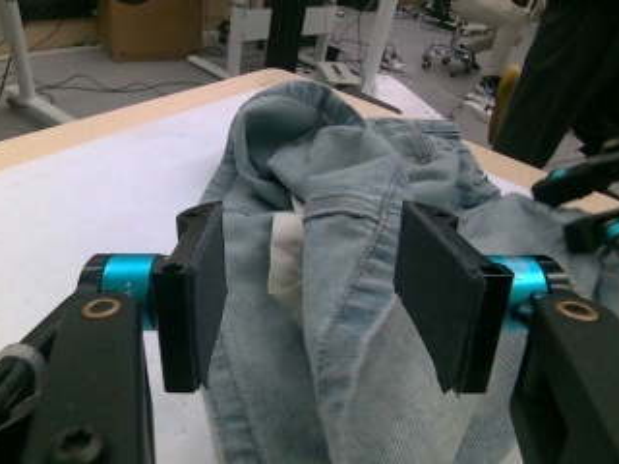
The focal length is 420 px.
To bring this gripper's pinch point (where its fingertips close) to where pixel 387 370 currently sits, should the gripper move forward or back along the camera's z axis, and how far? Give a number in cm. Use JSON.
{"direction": "forward", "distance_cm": 6.8}

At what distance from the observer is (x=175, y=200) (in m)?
0.32

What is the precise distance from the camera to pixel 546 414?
0.245 ft

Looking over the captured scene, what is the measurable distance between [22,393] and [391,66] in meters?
3.22

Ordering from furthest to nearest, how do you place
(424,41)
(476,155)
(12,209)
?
(424,41) > (476,155) > (12,209)

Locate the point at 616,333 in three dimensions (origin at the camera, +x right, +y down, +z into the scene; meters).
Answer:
(0.048, 0.016, 0.069)

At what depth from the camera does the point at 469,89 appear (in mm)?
2951

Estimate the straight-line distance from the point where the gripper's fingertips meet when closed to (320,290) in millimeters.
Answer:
93

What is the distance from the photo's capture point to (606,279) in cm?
30.8

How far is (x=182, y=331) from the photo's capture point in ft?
0.26

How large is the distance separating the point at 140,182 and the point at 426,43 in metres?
3.97

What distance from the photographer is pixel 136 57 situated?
2.30 m

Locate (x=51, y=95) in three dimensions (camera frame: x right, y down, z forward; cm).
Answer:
(-117.0, -61.9, 180.1)

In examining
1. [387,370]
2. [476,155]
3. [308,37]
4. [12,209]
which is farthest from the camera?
[308,37]

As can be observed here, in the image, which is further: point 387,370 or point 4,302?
point 4,302

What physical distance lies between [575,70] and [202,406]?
1290mm

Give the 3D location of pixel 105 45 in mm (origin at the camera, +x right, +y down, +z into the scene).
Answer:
(-1163, -1064, 2291)

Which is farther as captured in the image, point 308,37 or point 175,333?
point 308,37

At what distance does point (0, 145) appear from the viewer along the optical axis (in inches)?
14.00

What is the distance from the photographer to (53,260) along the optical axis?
9.76 inches

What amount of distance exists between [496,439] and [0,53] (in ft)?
8.49

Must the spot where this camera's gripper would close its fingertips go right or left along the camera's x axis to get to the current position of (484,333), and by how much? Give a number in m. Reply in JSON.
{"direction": "right", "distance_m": 0.032}

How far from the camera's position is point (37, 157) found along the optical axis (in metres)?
0.34

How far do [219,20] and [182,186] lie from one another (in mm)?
2919

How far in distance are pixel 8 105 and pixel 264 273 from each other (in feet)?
6.41

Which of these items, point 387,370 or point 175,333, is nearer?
point 175,333

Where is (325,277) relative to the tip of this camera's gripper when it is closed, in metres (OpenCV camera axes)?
(0.008, 0.015, 0.094)
